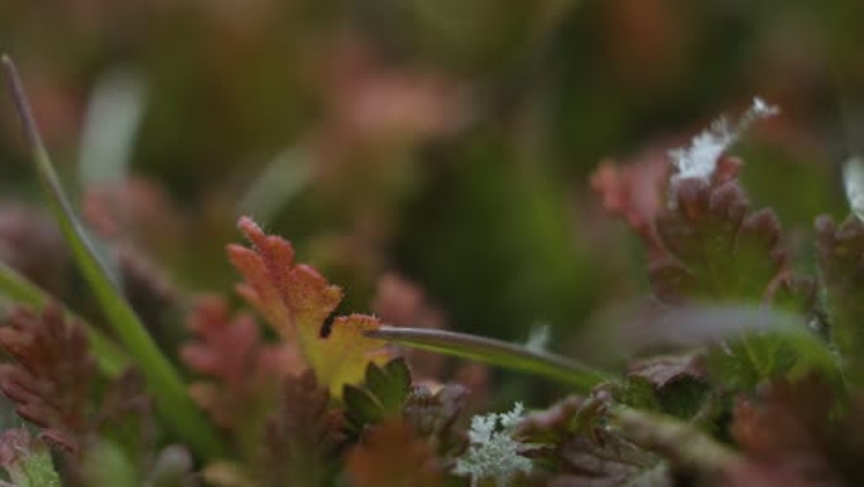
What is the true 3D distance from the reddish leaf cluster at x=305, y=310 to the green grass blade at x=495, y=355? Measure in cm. 0.9 cm
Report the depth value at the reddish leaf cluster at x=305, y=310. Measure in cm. 7.6 cm
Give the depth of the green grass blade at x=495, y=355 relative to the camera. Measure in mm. 77 mm
